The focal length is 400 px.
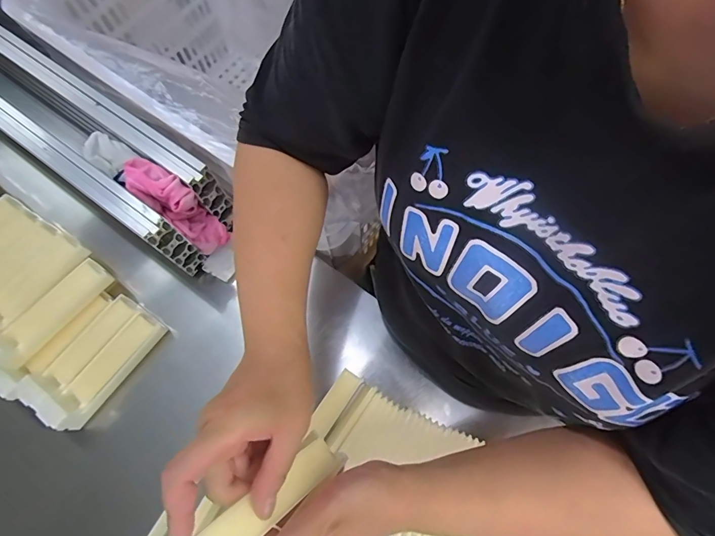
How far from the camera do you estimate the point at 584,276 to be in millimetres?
206

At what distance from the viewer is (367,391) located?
44.5 centimetres

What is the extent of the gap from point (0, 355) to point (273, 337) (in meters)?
0.361

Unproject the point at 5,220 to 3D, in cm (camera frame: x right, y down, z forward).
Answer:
(-45.0, -6.0, 51.2)

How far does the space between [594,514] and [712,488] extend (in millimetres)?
70

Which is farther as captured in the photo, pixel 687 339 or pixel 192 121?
pixel 192 121

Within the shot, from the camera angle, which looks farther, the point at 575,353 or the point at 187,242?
the point at 187,242

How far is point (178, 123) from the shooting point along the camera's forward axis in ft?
1.417

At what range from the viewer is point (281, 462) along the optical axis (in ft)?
0.824

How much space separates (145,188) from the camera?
415 millimetres

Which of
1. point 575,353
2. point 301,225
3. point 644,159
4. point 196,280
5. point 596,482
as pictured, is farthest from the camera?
point 196,280

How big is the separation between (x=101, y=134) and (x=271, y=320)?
1.145 feet

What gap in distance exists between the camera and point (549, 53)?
17.6 centimetres

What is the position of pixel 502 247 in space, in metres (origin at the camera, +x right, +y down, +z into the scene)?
(0.084, -0.012, 0.232)

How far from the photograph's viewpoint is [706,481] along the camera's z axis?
20.6 centimetres

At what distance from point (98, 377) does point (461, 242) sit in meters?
0.444

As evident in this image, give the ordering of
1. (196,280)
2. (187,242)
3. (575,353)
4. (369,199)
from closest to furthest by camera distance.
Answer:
(575,353) < (369,199) < (187,242) < (196,280)

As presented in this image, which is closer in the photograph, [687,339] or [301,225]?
[687,339]

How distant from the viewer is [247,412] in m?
0.232

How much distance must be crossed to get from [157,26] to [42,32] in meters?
0.250

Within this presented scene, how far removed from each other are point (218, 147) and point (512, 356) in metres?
0.345

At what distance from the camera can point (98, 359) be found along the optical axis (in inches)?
18.44

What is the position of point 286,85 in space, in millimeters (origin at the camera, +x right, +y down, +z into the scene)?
(-51, -130, 284)
